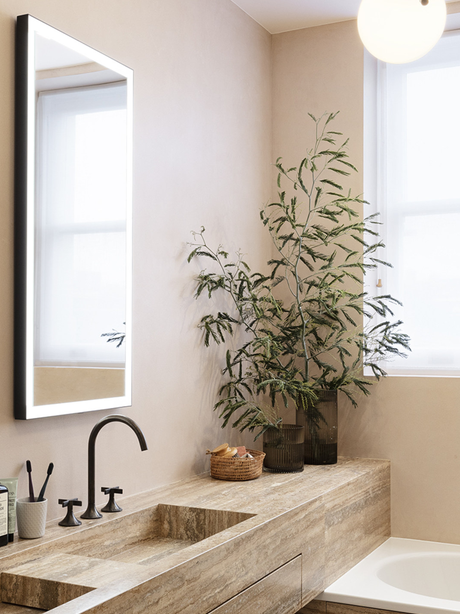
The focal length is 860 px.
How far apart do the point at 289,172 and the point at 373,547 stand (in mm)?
1639

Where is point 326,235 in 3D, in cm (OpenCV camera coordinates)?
(40, -30, 362)

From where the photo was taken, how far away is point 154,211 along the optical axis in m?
2.91

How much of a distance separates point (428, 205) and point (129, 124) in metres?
1.59

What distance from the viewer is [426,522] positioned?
3.59 meters

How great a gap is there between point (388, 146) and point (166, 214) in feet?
4.46

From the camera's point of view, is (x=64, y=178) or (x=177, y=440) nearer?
(x=64, y=178)

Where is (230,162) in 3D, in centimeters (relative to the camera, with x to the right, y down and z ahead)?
(0, -58, 347)

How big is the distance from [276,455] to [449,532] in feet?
2.74

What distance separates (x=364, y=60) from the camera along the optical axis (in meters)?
3.77

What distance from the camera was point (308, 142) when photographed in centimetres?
383

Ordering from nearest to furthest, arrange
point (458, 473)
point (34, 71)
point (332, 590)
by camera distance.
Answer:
point (34, 71) → point (332, 590) → point (458, 473)

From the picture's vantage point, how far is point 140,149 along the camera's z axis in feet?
9.24

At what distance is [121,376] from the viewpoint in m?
2.67

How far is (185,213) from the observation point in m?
3.10

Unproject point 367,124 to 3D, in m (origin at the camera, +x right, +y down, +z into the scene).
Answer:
(0.60, -0.80, 3.80)

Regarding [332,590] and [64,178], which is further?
[332,590]

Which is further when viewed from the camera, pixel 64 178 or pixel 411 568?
pixel 411 568

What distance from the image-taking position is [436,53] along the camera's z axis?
383cm

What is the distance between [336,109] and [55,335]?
1.94m

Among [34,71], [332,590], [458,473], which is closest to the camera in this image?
[34,71]

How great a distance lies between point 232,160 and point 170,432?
117 centimetres

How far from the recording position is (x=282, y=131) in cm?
389
